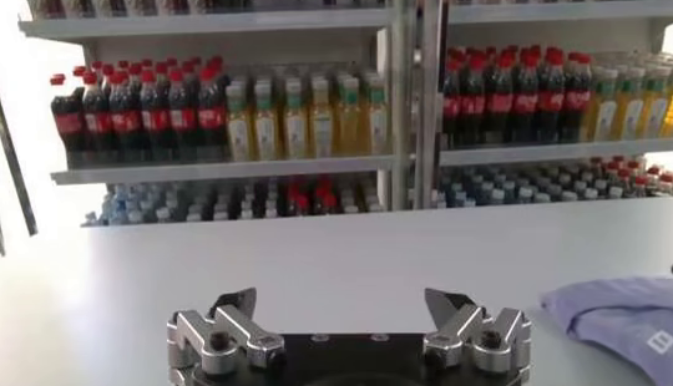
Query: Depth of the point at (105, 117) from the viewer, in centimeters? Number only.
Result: 99.9
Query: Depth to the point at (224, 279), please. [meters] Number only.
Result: 0.439
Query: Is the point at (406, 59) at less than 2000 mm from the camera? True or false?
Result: true
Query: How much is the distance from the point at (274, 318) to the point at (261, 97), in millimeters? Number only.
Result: 760
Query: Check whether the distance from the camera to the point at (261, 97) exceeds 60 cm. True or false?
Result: true
